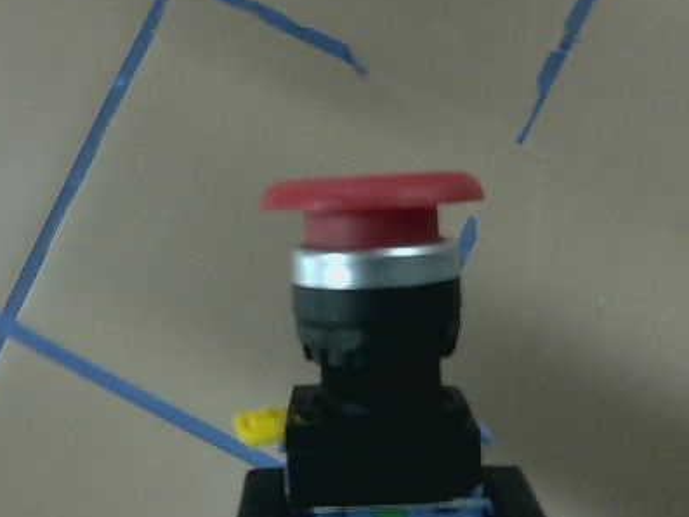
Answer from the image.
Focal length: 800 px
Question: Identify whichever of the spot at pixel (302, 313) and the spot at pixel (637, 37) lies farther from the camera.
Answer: The spot at pixel (637, 37)

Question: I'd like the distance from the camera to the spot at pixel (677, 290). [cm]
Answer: 47.6 cm

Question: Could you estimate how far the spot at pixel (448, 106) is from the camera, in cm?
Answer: 48.6 cm

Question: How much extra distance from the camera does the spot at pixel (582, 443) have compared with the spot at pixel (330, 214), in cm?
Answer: 35.3 cm

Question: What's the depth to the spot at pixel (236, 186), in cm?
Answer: 49.3 cm

